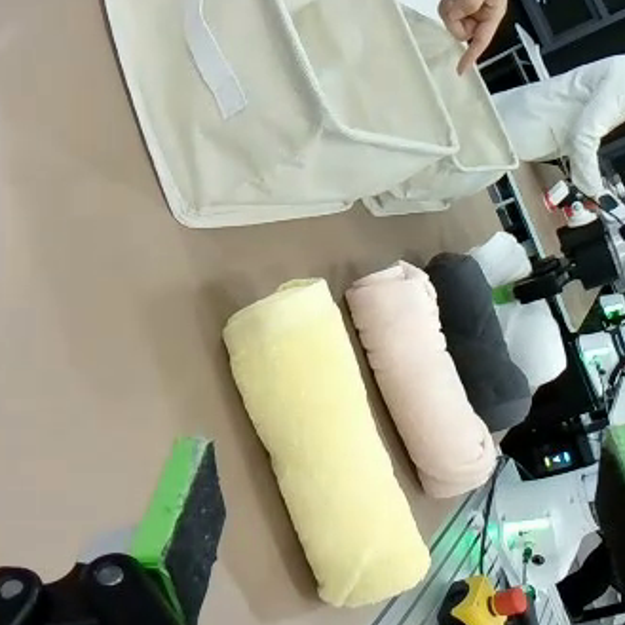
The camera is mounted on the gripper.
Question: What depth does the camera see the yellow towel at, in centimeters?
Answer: 42.4 centimeters

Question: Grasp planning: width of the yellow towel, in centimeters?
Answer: 7.5 centimeters

